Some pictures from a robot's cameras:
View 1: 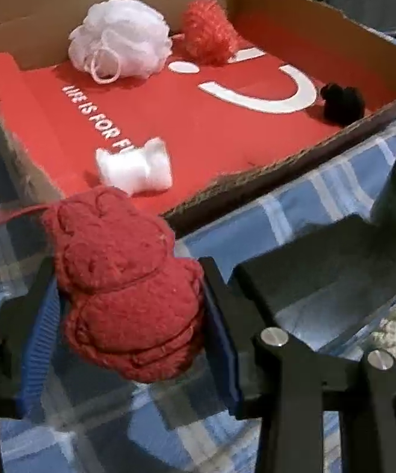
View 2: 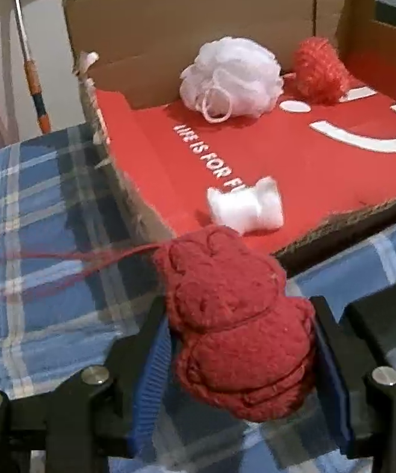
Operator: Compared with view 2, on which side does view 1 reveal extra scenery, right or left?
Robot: right
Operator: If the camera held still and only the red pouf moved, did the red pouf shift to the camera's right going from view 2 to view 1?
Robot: no
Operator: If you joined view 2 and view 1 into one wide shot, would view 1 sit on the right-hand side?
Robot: yes
